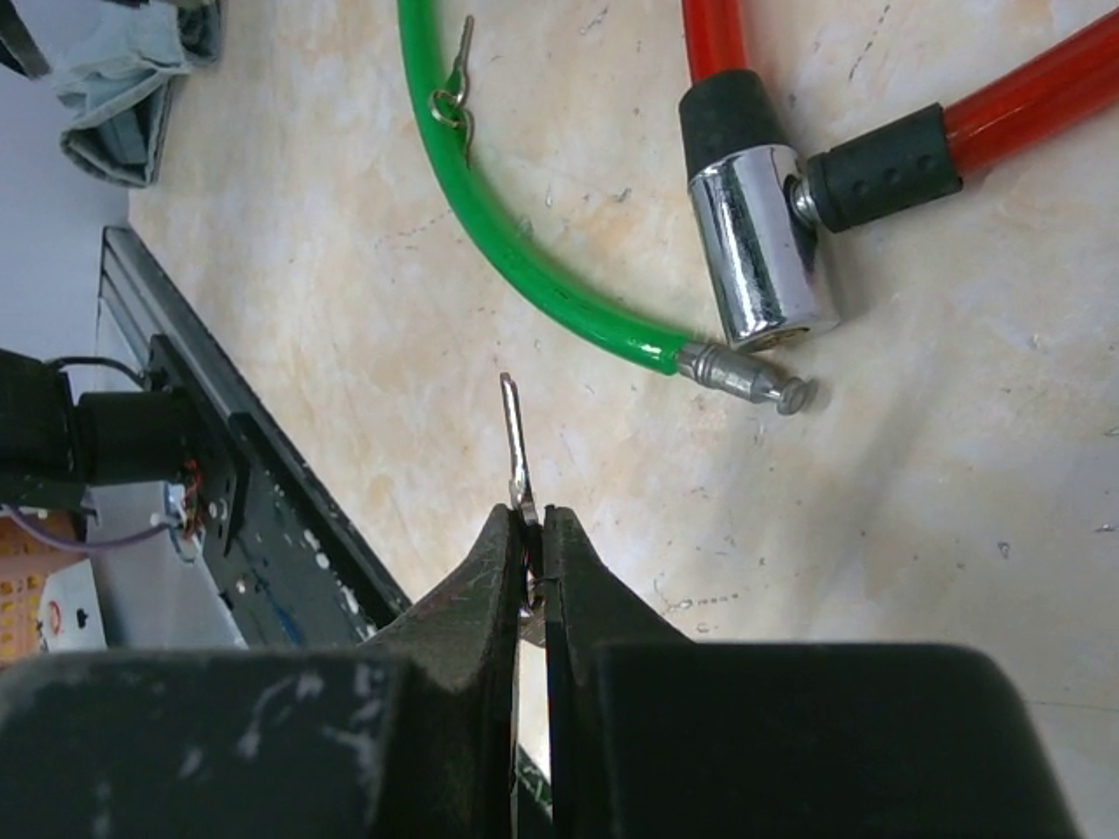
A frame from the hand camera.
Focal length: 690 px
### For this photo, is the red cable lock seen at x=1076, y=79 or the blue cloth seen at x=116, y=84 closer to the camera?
the red cable lock

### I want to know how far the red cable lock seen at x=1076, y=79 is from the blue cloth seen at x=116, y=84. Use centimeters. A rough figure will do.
56 cm

